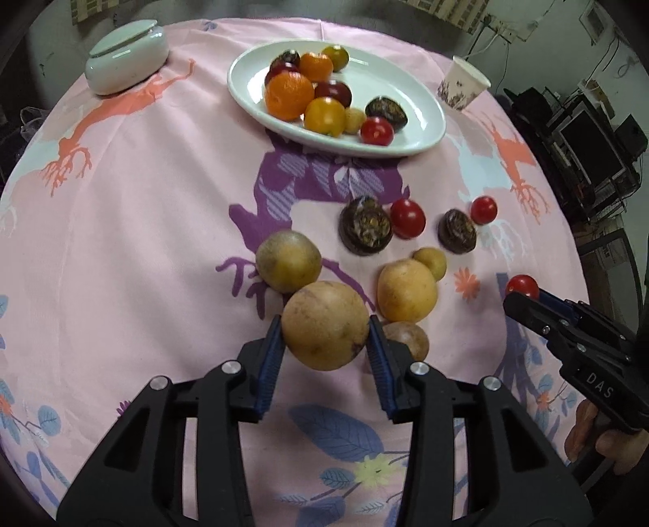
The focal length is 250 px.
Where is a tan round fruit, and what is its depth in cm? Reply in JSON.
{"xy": [325, 319], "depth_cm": 10.3}
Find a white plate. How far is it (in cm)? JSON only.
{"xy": [370, 77], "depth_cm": 28.7}
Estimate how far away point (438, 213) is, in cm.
22.4
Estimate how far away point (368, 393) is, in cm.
15.1
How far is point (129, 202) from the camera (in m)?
0.155
